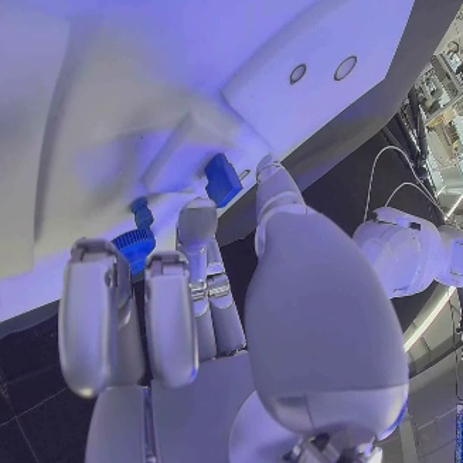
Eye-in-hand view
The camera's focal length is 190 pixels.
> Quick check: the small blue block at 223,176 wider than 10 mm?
Yes.
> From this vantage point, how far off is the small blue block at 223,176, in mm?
Close to 125 mm.
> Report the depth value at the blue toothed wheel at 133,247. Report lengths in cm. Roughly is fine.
The camera is 15 cm from the blue toothed wheel at 133,247.
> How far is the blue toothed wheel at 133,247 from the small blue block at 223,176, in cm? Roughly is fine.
Approximately 10 cm.
